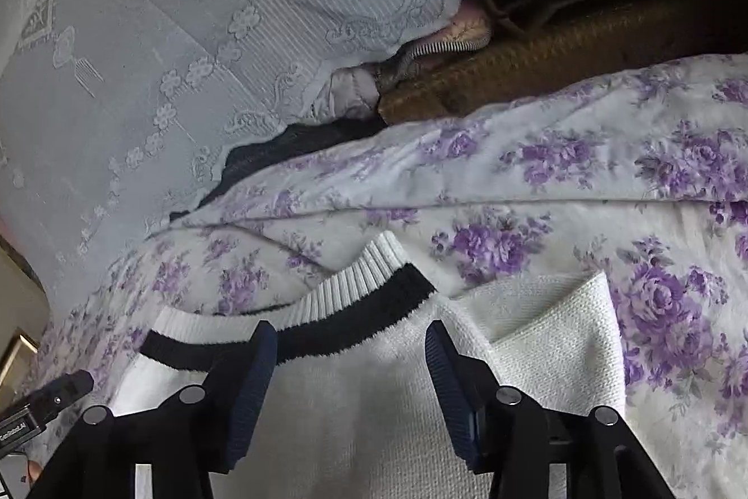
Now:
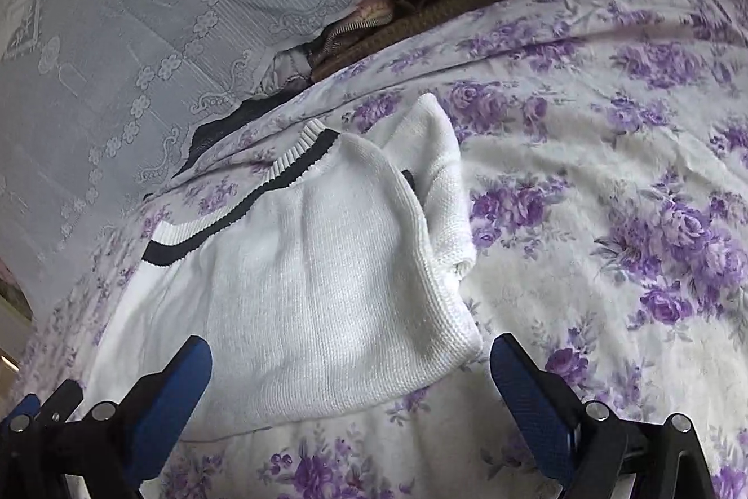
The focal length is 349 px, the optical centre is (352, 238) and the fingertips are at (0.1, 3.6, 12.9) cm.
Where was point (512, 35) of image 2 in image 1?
[719, 172]
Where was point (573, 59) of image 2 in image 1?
out of view
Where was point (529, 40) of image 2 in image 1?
[744, 196]
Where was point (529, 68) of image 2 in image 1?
[734, 248]
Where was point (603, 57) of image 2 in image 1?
out of view
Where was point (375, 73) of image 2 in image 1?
[494, 171]
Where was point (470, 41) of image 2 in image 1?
[658, 162]
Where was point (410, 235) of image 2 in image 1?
out of view
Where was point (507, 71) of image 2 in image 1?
[704, 243]
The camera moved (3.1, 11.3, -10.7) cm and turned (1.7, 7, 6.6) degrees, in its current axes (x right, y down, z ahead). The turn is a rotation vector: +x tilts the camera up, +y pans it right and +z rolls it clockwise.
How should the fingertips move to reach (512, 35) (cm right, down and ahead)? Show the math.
Same point in image 1: (719, 172)
Lens distortion: too large to triangulate
Depth by eye ~ 22.1 cm
Right of the camera ~ 12.8 cm
Down from the camera ~ -16.2 cm
From the fingertips = (right, down, depth) - fingertips = (12.8, -16.2, 22.1) - (0.1, 3.6, 12.9) = (12.7, -19.8, 9.2) cm
Would the fingertips close on that exact spot? no
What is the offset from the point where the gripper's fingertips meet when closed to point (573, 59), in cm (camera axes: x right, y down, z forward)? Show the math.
Same point in image 1: out of view, so can't triangulate
Depth by eye ~ 18.7 cm
Right of the camera ~ 15.8 cm
Down from the camera ~ -12.8 cm
From the fingertips = (right, down, depth) - fingertips = (15.8, -12.8, 18.7) - (0.1, 3.6, 12.9) = (15.7, -16.4, 5.8) cm
Would the fingertips close on that exact spot? no
